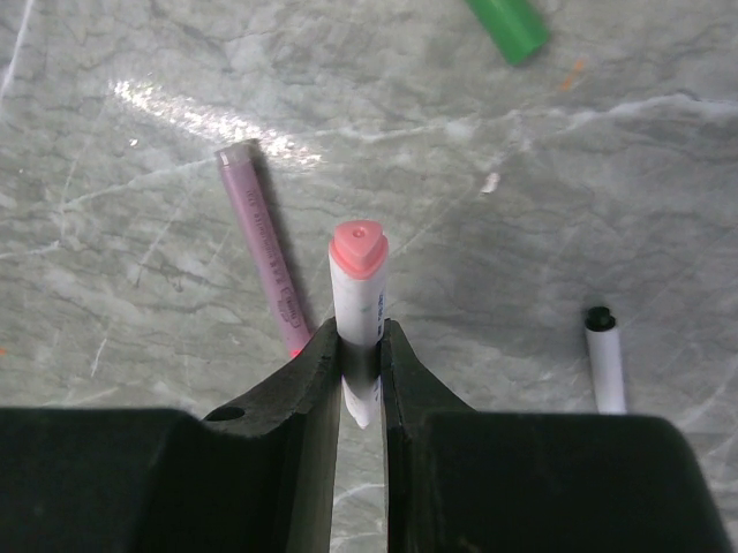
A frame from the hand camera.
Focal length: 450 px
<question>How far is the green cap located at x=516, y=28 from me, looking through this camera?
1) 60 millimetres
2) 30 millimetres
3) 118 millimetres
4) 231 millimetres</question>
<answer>3)</answer>
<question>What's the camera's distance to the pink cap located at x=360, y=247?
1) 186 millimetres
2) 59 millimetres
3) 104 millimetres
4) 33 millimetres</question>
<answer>3)</answer>
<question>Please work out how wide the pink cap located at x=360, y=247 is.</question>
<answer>14 millimetres</answer>
